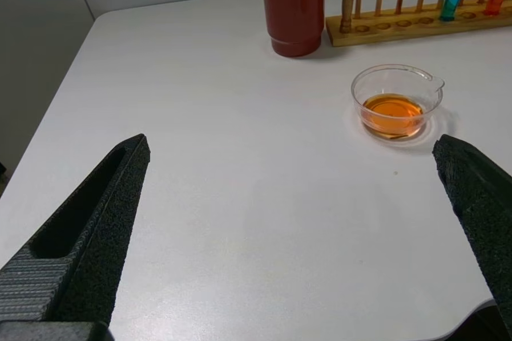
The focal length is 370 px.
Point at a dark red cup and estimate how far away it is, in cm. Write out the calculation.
Pixel: (294, 12)
Endpoints: (265, 12), (323, 12)
Size in pixels = 323 - 265 = 58 px
Actual size ≈ 7.5 cm
Distance = focal length × actual size / size in pixels = 370 × 7.5 / 58 = 47.8 cm
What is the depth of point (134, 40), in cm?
57.1
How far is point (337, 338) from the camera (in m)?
0.257
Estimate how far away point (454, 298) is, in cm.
26.6
